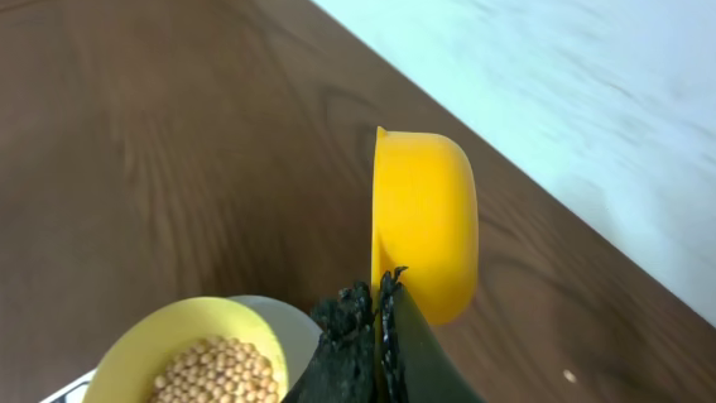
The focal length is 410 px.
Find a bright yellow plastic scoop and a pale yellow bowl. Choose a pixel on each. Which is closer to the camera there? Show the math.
Bright yellow plastic scoop: pixel (424, 196), depth ≈ 11.3 cm
Pale yellow bowl: pixel (197, 318), depth ≈ 27.7 cm
Compare the depths: 11.3 < 27.7
Answer: bright yellow plastic scoop
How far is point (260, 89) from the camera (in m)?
0.54
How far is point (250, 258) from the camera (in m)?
0.38
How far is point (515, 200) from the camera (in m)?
0.41
